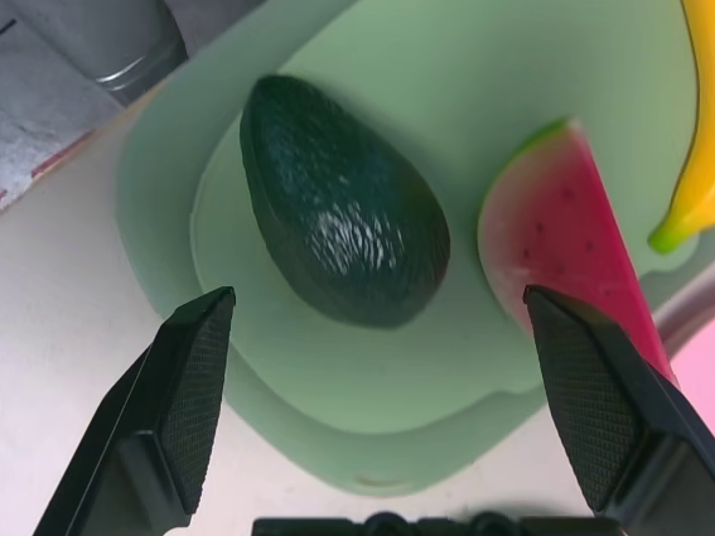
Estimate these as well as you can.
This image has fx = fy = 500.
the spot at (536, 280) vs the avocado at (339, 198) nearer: The avocado at (339, 198)
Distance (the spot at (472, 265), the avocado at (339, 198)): 90mm
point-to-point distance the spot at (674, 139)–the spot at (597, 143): 43mm
